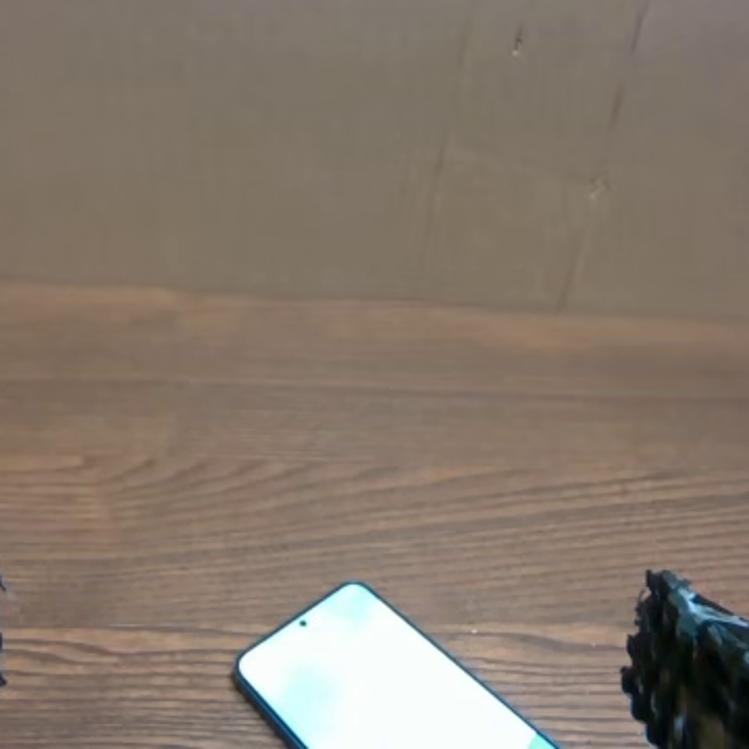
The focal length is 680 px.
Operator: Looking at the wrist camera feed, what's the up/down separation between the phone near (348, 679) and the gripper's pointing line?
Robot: 0.159 metres down
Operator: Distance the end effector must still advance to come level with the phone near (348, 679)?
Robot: 0.120 metres
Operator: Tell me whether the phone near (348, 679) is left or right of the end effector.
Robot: right
